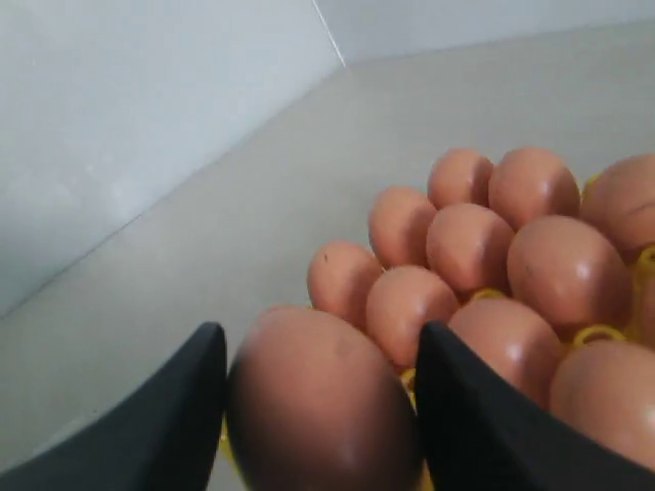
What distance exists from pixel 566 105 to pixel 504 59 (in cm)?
17.2

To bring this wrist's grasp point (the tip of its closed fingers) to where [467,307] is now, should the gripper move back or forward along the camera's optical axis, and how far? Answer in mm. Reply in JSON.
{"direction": "forward", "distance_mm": 59}

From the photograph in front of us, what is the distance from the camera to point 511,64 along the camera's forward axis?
0.54m

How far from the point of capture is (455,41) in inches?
26.23

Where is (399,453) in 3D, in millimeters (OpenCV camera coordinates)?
(14, 45, 100)

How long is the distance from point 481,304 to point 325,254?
0.10 metres

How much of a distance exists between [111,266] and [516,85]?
0.51 m

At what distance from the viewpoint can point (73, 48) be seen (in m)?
0.65

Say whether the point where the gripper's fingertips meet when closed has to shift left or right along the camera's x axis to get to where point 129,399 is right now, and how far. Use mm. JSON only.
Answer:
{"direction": "left", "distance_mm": 32}

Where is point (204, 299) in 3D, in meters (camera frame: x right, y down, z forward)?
(-0.107, 0.066, 0.444)

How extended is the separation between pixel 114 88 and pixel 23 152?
5.56 inches

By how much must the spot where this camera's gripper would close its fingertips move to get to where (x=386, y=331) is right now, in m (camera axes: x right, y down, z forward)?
(0.025, 0.011, 0.080)

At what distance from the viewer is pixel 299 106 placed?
32.57 inches

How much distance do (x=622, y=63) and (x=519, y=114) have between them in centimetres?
9.2

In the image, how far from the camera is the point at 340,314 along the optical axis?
0.24m

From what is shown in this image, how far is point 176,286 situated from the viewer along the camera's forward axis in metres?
0.49

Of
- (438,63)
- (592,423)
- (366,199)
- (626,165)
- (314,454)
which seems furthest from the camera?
(438,63)

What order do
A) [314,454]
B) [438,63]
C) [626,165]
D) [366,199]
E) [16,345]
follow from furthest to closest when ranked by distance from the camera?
1. [438,63]
2. [16,345]
3. [366,199]
4. [626,165]
5. [314,454]

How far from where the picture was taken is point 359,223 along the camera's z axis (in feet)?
1.37

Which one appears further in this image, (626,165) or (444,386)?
(626,165)

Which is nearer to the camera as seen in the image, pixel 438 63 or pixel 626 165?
pixel 626 165

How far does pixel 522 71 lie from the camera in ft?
1.69

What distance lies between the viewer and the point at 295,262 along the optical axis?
41.9 cm

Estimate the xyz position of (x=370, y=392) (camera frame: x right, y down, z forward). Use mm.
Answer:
(9, 34, 102)

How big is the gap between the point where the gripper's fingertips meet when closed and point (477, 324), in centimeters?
7.2

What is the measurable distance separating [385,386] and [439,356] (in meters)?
0.01

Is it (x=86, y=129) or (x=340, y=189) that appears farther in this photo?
(x=86, y=129)
